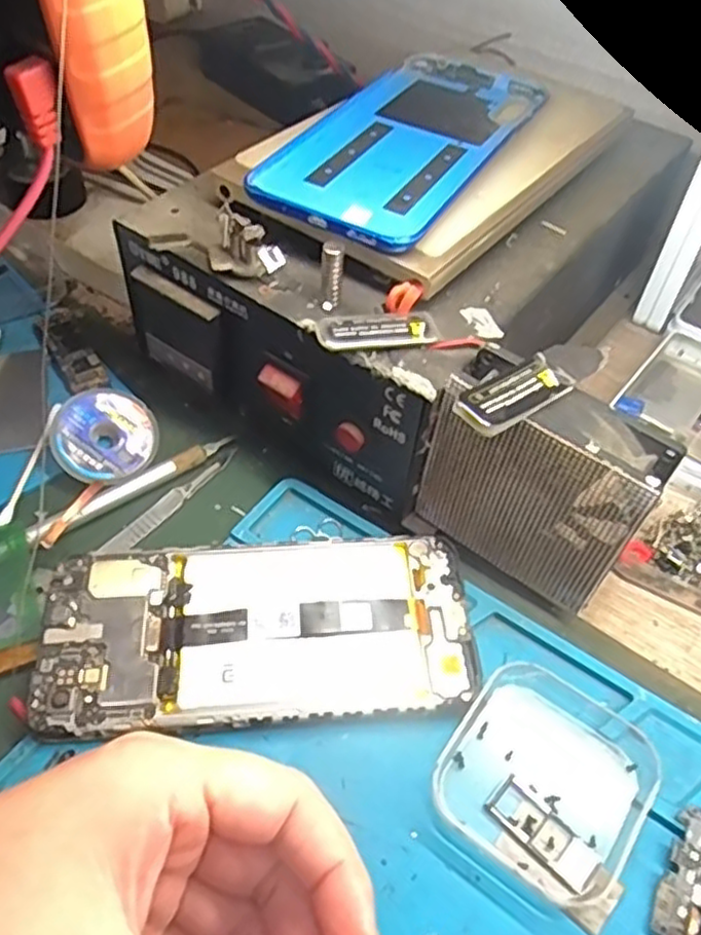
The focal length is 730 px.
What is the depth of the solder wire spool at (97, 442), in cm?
33.0
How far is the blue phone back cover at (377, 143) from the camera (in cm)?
32.5
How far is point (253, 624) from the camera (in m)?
0.272
